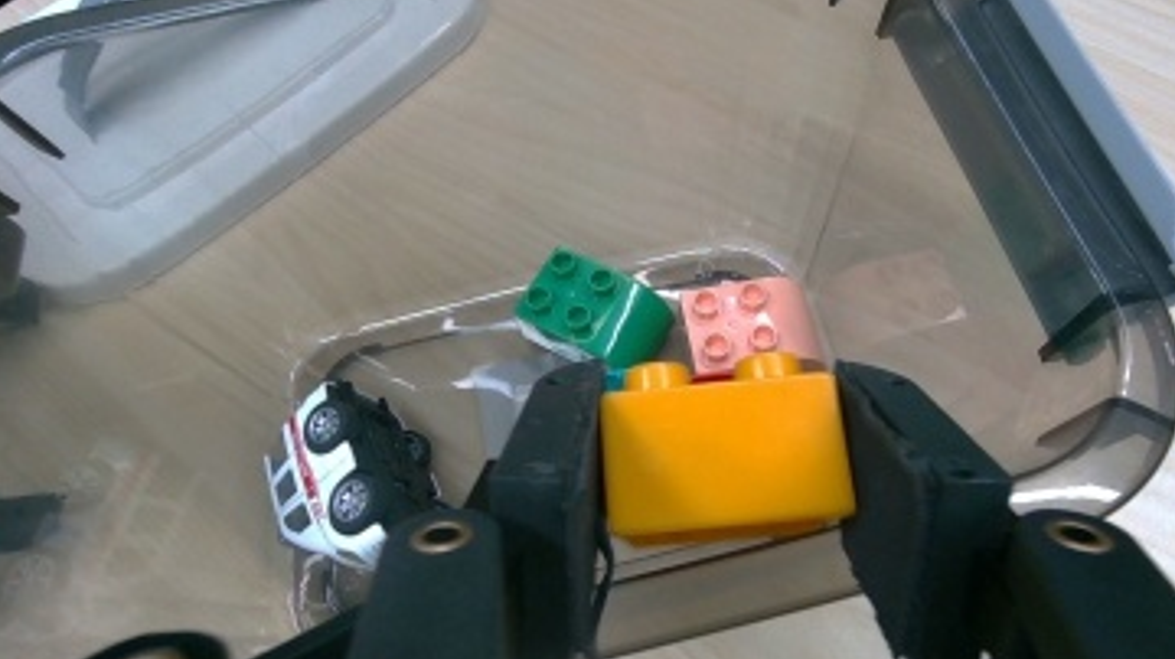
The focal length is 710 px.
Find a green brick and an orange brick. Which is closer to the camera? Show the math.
Green brick: pixel (582, 308), depth ≈ 24.3 cm
Orange brick: pixel (719, 455), depth ≈ 9.3 cm
Depths: 9.3 < 24.3
Closer: orange brick
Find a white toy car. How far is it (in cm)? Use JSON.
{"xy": [341, 471], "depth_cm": 20.2}
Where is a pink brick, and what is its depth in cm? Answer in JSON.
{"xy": [742, 327], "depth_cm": 23.8}
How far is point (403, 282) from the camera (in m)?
0.281
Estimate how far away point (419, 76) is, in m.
0.324
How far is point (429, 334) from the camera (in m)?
0.270
